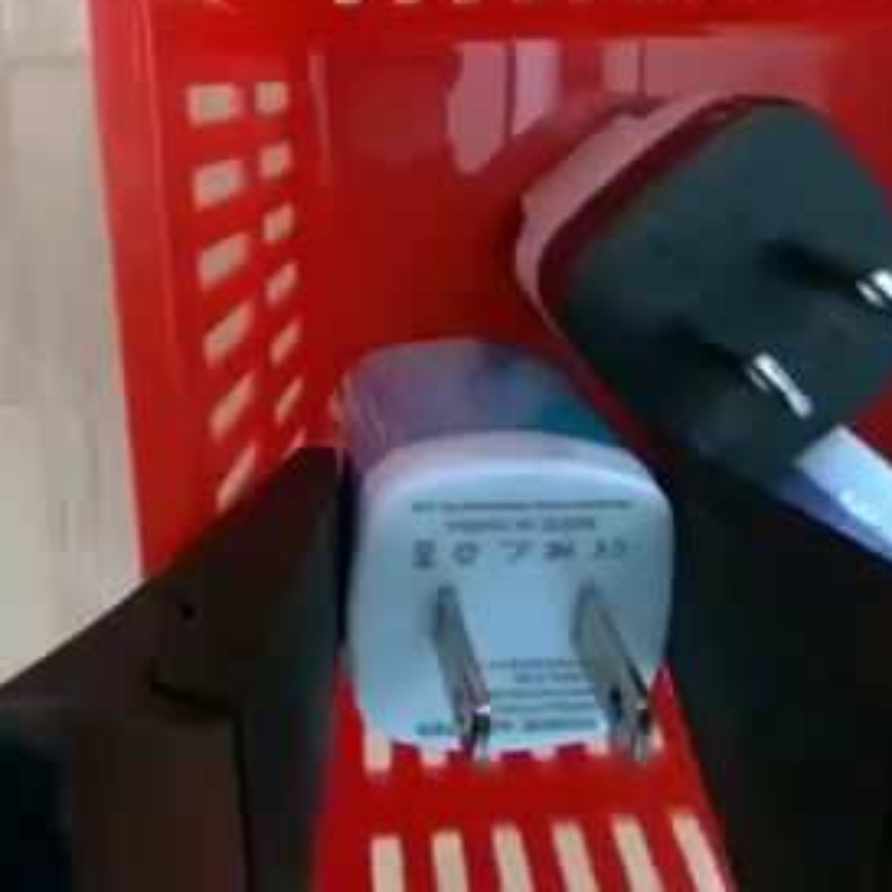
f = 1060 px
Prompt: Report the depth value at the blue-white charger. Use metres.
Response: 0.089

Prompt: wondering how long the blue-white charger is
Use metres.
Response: 0.039

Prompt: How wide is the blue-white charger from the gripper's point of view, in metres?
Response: 0.028

